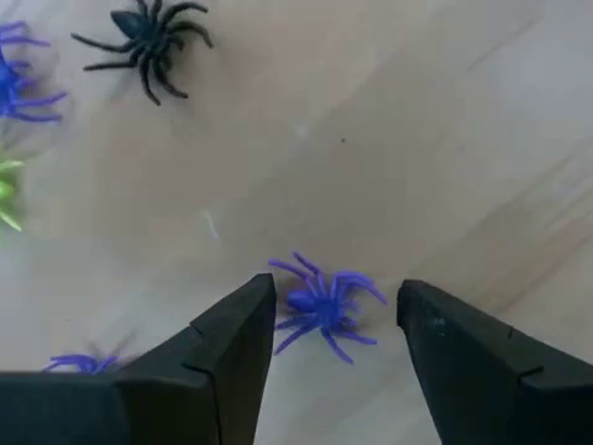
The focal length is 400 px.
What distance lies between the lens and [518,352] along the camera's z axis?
0.062 m

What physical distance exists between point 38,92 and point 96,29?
2.3 centimetres

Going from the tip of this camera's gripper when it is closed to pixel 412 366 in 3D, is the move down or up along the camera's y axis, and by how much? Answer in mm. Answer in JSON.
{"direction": "down", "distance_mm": 19}

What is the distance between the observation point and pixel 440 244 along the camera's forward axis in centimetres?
9.8

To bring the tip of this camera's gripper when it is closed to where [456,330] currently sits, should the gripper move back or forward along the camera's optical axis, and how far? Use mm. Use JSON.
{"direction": "back", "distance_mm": 35}

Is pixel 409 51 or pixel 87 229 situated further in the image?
pixel 87 229

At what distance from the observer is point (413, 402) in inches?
4.31

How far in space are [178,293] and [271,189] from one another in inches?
1.58

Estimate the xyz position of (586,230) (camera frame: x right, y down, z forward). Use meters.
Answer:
(0.069, 0.002, 0.092)

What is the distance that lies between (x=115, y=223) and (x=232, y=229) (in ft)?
0.108

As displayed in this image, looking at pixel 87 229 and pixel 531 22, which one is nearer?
pixel 531 22

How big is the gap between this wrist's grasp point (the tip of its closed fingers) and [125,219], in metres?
0.064

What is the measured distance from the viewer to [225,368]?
0.199 feet

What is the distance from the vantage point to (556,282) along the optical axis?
0.096 meters

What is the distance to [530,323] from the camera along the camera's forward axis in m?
0.099

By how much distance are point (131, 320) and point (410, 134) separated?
9.2cm

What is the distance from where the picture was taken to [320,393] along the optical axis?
113 mm

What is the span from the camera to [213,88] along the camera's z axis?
0.098 metres

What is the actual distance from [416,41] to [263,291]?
0.066m

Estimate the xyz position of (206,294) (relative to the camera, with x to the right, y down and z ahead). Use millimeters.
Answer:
(-25, 20, 111)

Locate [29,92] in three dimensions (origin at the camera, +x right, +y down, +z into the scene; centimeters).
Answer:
(-6.9, -3.4, 10.5)

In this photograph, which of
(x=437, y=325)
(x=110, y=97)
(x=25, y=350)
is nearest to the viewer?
(x=437, y=325)

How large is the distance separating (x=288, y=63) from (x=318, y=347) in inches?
2.91

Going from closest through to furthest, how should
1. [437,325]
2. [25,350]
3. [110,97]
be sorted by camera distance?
[437,325]
[110,97]
[25,350]

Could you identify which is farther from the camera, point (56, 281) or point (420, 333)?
point (56, 281)

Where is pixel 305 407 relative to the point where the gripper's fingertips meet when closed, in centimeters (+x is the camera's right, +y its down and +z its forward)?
(-1.1, 3.3, 0.6)

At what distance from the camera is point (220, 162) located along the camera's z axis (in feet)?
0.334
